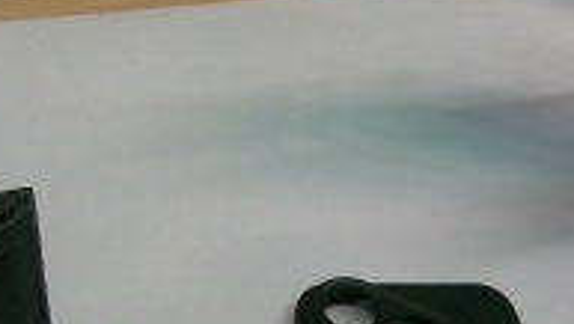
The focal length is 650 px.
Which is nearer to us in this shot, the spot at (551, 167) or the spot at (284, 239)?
spot at (284, 239)

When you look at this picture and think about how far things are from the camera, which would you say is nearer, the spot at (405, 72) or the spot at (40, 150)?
spot at (40, 150)

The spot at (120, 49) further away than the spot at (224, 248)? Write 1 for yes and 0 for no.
1

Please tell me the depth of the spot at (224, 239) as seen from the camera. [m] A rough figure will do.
0.25

